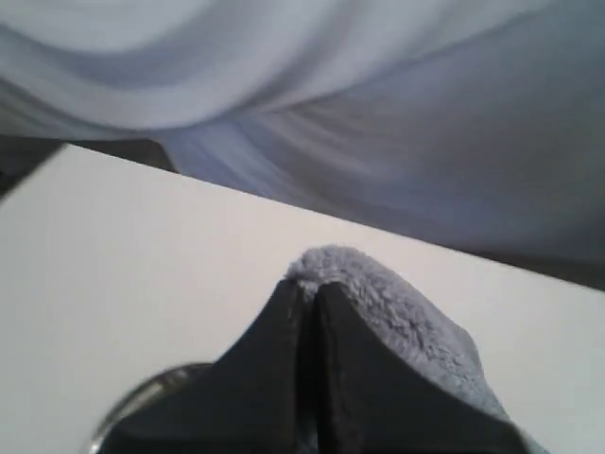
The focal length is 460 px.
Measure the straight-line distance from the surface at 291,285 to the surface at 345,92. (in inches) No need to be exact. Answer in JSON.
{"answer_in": 46}
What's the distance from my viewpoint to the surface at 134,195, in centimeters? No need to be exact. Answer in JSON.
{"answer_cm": 94}
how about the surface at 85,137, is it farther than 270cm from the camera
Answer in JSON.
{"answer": false}
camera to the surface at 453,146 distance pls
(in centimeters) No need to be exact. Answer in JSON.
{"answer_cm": 119}
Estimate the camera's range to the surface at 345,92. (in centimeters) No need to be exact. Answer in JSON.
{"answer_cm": 122}
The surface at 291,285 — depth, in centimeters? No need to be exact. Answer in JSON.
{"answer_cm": 11}
